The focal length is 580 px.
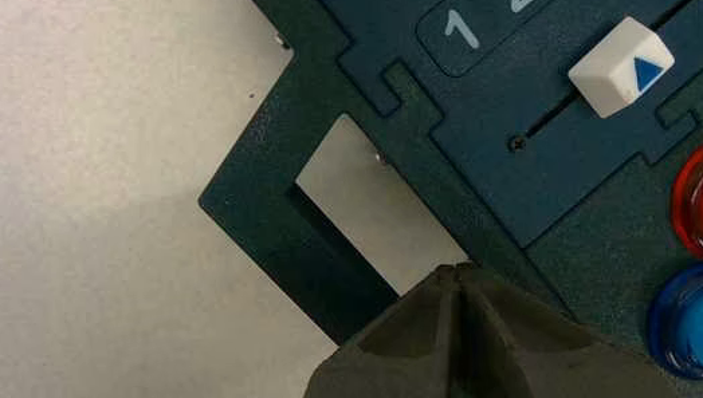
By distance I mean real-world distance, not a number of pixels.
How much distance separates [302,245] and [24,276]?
135 millimetres

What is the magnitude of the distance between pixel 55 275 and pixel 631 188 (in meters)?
0.193

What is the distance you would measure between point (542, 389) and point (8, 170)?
0.647 ft

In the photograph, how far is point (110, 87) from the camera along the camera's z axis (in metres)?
0.206

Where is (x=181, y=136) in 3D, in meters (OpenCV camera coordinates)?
(-0.059, -0.022, 0.211)

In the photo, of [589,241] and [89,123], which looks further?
[89,123]

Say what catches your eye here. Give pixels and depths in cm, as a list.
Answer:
- handle cut-out (368,192): 21.9 cm

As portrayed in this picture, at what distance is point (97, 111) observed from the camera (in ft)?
0.679

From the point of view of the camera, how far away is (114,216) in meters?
0.216

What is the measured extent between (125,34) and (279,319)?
0.380ft

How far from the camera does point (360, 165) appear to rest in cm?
21.6

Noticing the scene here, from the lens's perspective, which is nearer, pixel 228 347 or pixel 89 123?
pixel 89 123

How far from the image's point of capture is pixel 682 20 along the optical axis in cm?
12.6

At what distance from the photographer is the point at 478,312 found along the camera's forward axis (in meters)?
0.109

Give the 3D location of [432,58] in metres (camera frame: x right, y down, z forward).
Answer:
(0.018, -0.030, 0.124)

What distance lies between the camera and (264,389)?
23.6 cm

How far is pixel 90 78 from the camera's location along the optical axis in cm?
20.5

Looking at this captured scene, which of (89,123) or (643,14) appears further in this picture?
(89,123)
